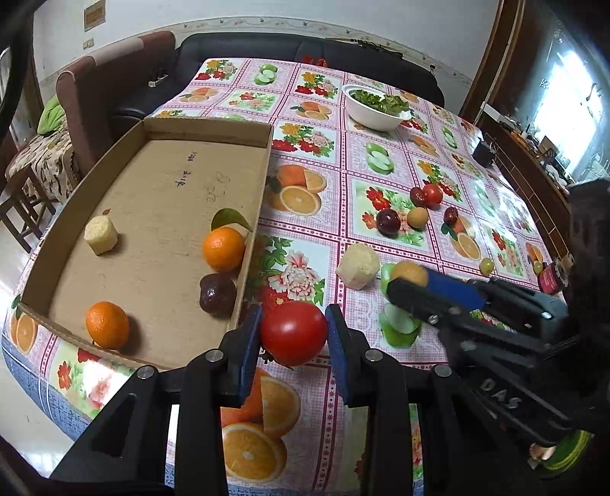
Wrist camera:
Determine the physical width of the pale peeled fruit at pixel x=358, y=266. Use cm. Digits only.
3.2
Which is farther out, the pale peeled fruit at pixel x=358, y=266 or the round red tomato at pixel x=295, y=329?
pale peeled fruit
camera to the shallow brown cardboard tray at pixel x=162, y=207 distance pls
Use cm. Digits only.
21.4
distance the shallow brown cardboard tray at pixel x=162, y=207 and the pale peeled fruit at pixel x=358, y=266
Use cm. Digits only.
19.9
